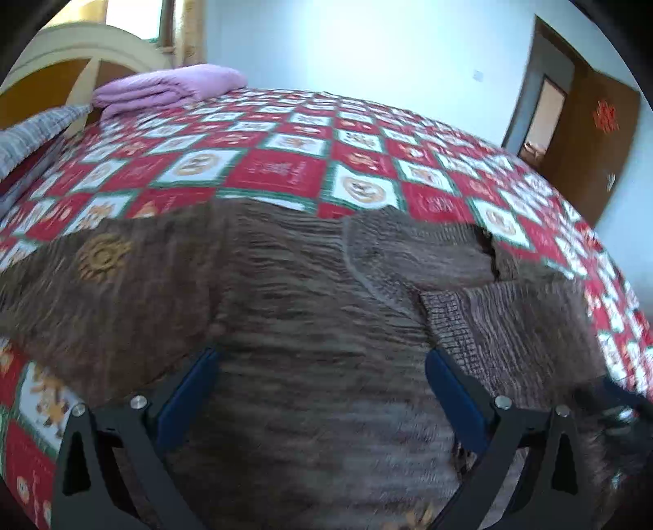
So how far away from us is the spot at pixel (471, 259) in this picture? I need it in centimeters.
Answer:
approximately 19.3 centimeters
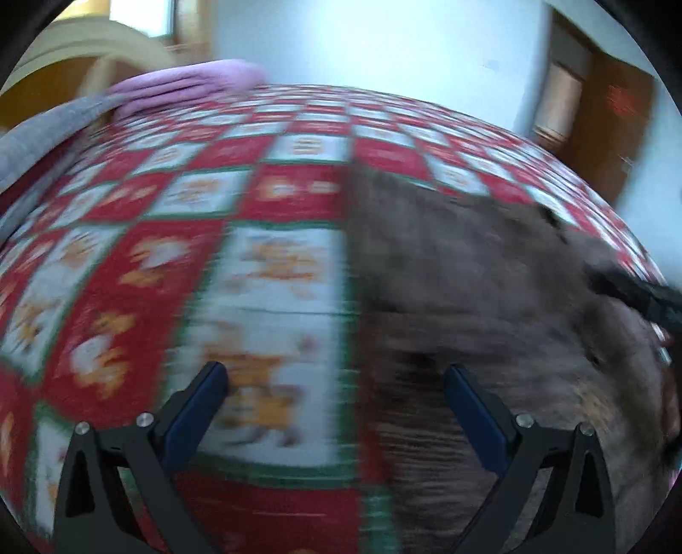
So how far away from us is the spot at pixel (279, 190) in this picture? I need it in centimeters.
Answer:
approximately 21.3 centimeters
